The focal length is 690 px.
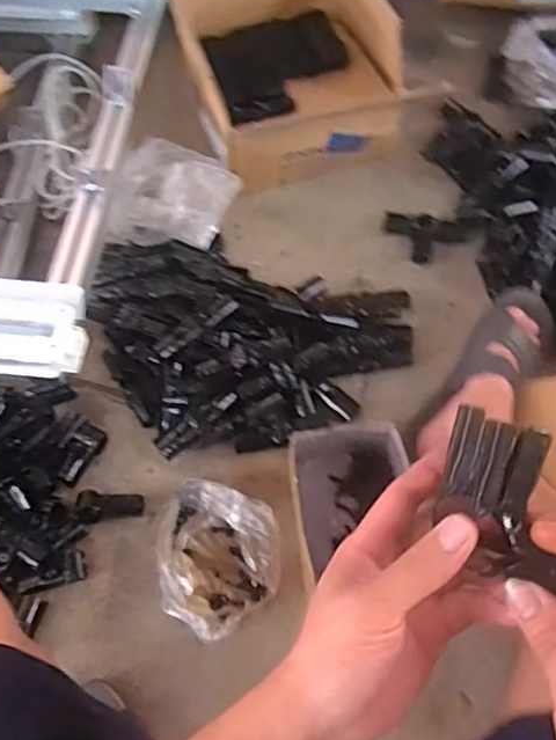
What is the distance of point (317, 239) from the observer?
116.8cm

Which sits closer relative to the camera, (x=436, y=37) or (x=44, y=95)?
(x=44, y=95)

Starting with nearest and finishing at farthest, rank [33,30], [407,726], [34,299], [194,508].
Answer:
[407,726]
[194,508]
[34,299]
[33,30]

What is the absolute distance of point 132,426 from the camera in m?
0.945

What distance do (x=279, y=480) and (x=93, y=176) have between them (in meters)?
0.485

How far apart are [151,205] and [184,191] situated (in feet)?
0.184

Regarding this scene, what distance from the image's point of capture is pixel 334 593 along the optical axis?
0.358 metres

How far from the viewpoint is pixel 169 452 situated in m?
0.899

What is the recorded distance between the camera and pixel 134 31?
115.5 centimetres

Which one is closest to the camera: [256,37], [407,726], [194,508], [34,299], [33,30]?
[407,726]

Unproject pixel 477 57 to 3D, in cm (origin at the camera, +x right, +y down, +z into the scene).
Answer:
(41.4, -64.6, 142.2)

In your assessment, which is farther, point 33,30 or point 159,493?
point 33,30

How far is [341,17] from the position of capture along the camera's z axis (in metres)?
1.284

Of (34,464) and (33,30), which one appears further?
(33,30)

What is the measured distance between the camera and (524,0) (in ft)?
4.366

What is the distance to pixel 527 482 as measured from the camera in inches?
14.03

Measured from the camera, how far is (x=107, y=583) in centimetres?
83.9

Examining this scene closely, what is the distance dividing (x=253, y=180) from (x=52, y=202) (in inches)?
13.07

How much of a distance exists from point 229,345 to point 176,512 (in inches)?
9.06

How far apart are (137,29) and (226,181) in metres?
0.331

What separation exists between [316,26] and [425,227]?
43.9 centimetres

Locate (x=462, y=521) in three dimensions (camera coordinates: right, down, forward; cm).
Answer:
(9.3, 7.6, 34.1)

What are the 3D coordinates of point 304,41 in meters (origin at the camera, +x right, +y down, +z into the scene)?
(0.046, -0.573, 1.206)
